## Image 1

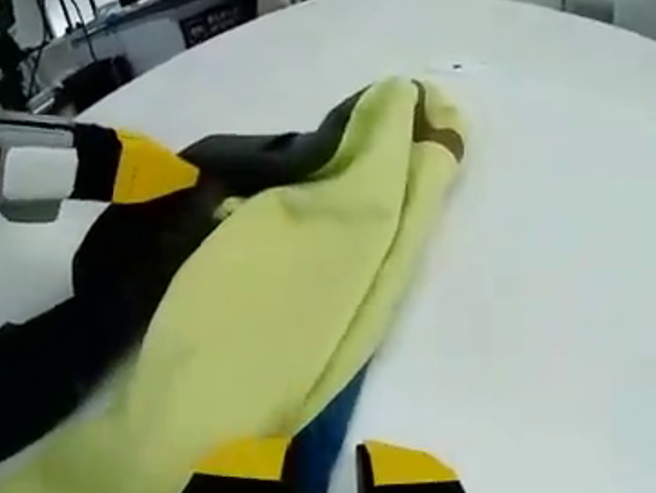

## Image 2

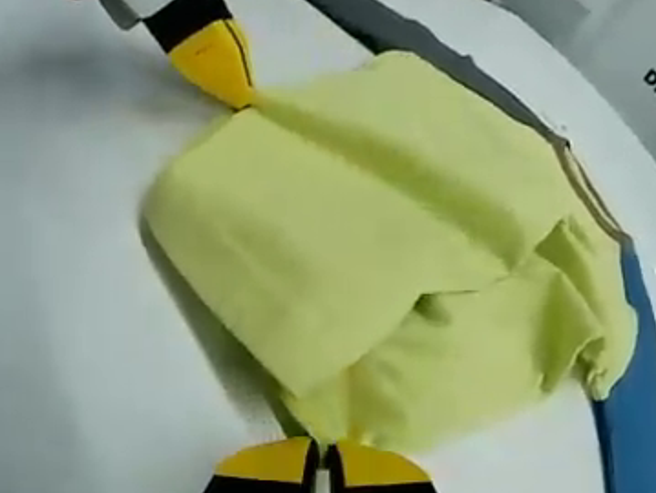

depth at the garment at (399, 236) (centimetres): 16.3
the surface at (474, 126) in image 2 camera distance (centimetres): 24.4
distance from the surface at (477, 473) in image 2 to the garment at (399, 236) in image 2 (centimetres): 10.7
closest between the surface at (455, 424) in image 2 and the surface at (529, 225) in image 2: surface at (455, 424) in image 2
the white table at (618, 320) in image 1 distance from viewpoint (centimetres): 13.8
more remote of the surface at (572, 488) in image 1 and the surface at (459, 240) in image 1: surface at (459, 240) in image 1
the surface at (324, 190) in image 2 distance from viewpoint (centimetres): 16.5
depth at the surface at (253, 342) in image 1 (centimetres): 12.9
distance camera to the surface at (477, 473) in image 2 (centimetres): 13.0
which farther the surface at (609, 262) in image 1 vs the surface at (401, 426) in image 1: surface at (609, 262) in image 1
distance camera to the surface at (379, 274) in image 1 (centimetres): 15.4
